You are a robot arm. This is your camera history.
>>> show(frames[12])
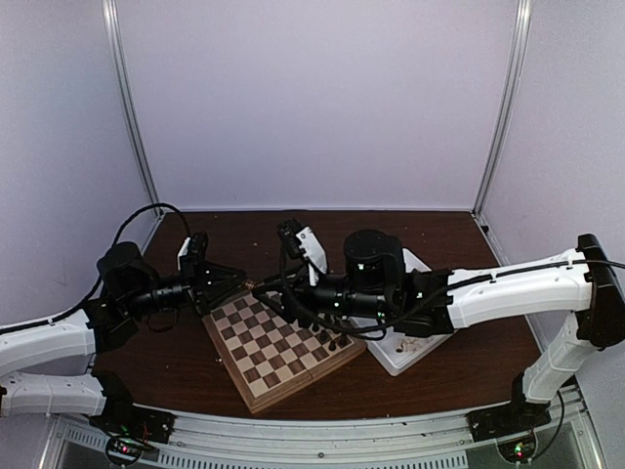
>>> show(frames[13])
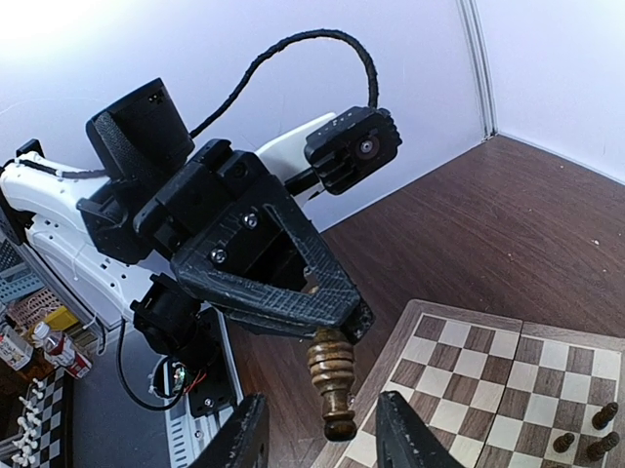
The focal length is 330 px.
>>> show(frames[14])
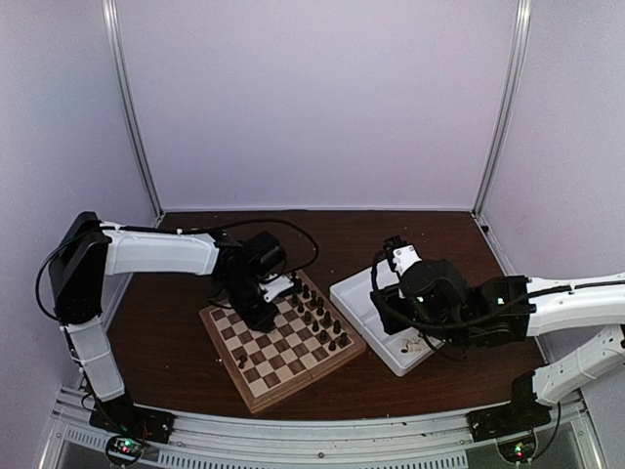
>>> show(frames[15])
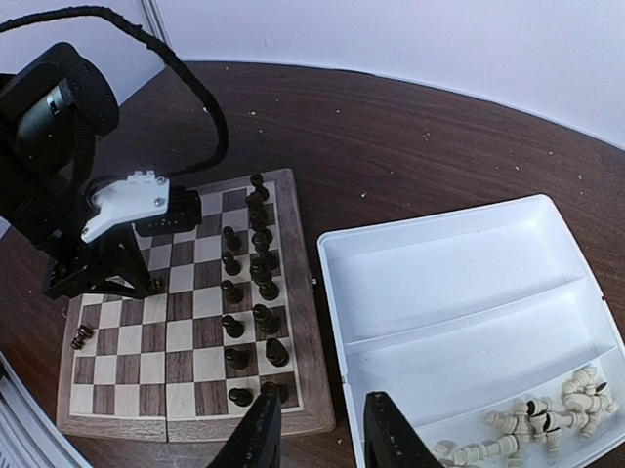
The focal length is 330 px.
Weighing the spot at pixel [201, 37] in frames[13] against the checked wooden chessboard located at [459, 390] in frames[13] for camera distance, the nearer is the checked wooden chessboard located at [459, 390] in frames[13].
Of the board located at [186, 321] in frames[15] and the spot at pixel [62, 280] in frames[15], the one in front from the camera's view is the spot at pixel [62, 280] in frames[15].
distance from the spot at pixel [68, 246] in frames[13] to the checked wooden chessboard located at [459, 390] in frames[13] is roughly 478 mm
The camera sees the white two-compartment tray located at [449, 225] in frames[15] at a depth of 326 mm.
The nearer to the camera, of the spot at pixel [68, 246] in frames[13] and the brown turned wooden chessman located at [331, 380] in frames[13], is the brown turned wooden chessman located at [331, 380] in frames[13].
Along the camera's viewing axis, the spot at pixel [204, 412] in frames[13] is 376 mm out.
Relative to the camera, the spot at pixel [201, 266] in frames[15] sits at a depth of 322 mm.
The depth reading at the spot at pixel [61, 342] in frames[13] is 476 mm.
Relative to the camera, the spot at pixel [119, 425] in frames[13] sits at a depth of 396 mm.
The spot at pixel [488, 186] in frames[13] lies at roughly 550 mm from the camera.
